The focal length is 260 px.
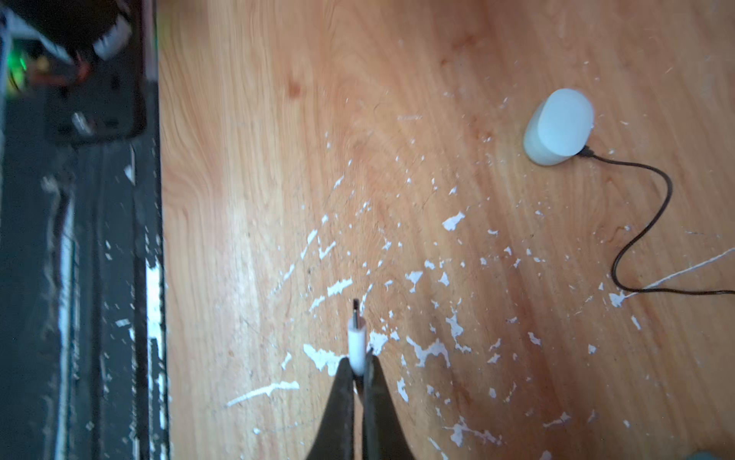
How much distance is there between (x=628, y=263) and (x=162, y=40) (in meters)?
0.444

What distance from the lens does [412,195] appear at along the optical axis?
0.707ft

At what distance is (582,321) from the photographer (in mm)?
201

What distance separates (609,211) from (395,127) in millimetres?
196

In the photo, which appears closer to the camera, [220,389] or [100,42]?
[220,389]

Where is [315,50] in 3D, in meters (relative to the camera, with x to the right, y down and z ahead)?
(-0.041, -0.150, 0.239)

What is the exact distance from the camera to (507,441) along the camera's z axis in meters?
0.183

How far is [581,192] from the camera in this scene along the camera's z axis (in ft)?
0.730

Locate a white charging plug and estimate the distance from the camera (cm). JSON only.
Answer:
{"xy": [355, 335], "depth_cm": 9.1}

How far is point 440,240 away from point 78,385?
0.916 feet

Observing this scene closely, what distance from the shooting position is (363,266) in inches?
7.97

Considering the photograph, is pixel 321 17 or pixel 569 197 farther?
pixel 321 17

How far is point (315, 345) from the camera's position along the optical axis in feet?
0.622

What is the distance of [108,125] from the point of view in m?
0.210

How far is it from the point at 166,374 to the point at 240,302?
6.7 centimetres

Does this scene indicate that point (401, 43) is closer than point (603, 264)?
No

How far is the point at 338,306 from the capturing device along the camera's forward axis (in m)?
0.196

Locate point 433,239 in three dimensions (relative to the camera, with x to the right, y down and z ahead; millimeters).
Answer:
(60, 12, 209)
